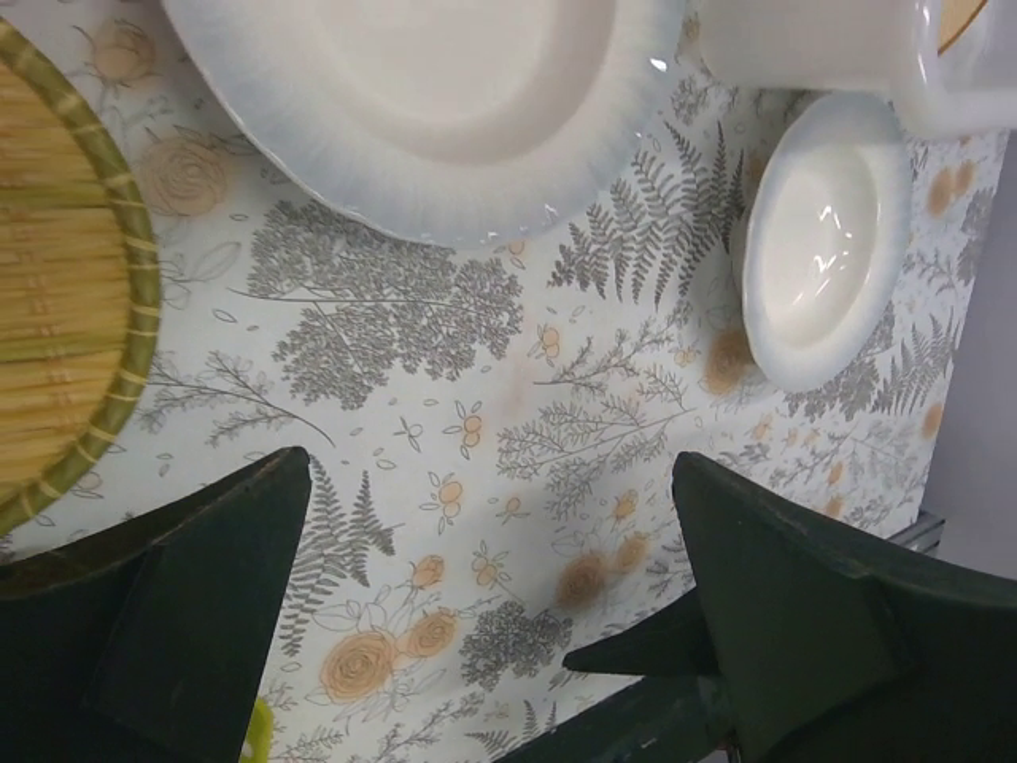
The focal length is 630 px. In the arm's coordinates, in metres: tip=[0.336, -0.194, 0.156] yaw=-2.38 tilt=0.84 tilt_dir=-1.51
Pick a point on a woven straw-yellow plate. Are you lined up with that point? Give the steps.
Woven straw-yellow plate: pixel (80, 263)
Where the gripper would land if lowered vertically: (301, 359)
Offset right in the image ≈ -0.072 m
Offset up in the image ≈ 0.043 m
Image right, in the arm's axes = (cos(yaw), sin(yaw)) = (cos(-2.38), sin(-2.38)) = (-0.724, -0.690)
Image up, in the arm's axes = (-sin(yaw), cos(yaw)) = (0.690, -0.724)
Move = offset right × image right + offset up × image up = -0.072 × (-0.724, -0.690) + 0.043 × (0.690, -0.724) = (0.082, 0.019) m
Goal = tip + move = (0.336, -0.194) + (0.082, 0.019) = (0.418, -0.175) m
Length of the move = √(0.082² + 0.019²) = 0.084 m
Lined up (within 0.02 m)? 0.084 ≥ 0.02, so no
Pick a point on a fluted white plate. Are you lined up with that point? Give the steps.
Fluted white plate: pixel (453, 123)
Where the gripper would land if lowered vertically: (301, 359)
Offset right in the image ≈ 0.064 m
Offset up in the image ≈ 0.093 m
Image right, in the arm's axes = (cos(yaw), sin(yaw)) = (cos(-2.38), sin(-2.38)) = (-0.724, -0.690)
Image up, in the arm's axes = (-sin(yaw), cos(yaw)) = (0.690, -0.724)
Move = offset right × image right + offset up × image up = 0.064 × (-0.724, -0.690) + 0.093 × (0.690, -0.724) = (0.018, -0.111) m
Goal = tip + move = (0.336, -0.194) + (0.018, -0.111) = (0.354, -0.305) m
Length of the move = √(0.018² + (-0.111)²) = 0.112 m
Lined up (within 0.02 m)? 0.112 ≥ 0.02, so no
